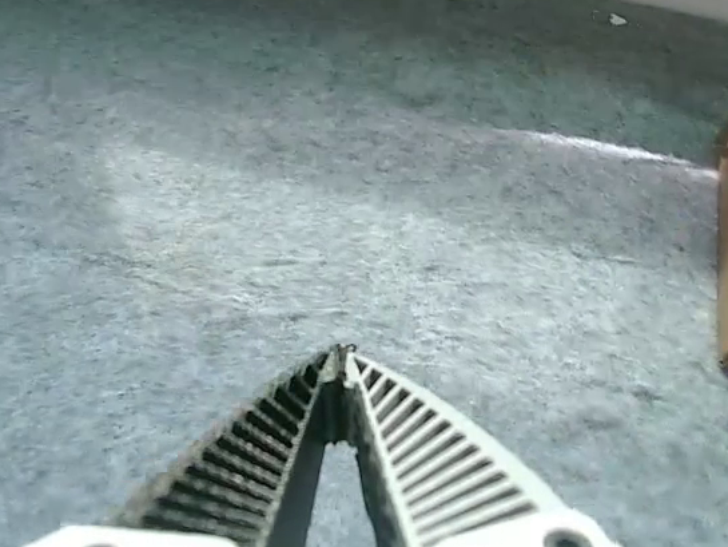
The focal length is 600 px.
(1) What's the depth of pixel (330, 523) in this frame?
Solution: ~0.183 m
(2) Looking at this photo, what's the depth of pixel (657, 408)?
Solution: ~0.214 m
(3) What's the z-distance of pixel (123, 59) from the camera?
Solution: ~0.317 m
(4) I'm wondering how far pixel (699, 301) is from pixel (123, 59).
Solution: ~0.299 m
